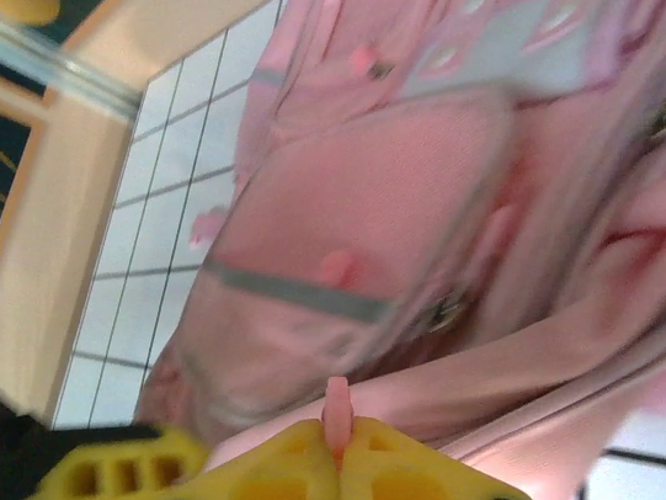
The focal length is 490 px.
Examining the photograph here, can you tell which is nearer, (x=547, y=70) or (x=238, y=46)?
(x=547, y=70)

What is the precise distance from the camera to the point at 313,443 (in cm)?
8.0

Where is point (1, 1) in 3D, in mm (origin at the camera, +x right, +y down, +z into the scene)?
(-408, -305, 600)

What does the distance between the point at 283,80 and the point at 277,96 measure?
0.013m

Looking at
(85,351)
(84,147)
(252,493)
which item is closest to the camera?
(252,493)

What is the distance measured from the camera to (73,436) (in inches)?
5.59

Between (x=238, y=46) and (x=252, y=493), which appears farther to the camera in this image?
(x=238, y=46)

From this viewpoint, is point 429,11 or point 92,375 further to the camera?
point 92,375

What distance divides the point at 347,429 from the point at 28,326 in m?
0.703

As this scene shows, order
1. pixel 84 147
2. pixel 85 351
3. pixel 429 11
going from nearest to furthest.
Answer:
1. pixel 429 11
2. pixel 85 351
3. pixel 84 147

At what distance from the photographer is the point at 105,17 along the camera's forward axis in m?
0.599

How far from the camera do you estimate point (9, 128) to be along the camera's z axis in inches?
25.58

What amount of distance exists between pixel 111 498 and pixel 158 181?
0.503 m

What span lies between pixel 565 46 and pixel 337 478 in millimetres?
173

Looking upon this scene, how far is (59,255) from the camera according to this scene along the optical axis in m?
0.679

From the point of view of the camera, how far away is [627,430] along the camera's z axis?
0.196 metres

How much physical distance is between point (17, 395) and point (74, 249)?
20.9 cm

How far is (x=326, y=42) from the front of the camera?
33.7cm

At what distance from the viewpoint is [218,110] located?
21.09 inches

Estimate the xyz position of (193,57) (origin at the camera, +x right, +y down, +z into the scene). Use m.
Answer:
(-0.179, -0.247, 0.630)

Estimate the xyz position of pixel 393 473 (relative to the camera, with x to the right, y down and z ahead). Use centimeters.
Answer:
(0.9, 3.3, 7.0)

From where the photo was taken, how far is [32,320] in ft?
2.121

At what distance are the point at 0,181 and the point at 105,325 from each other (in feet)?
0.845
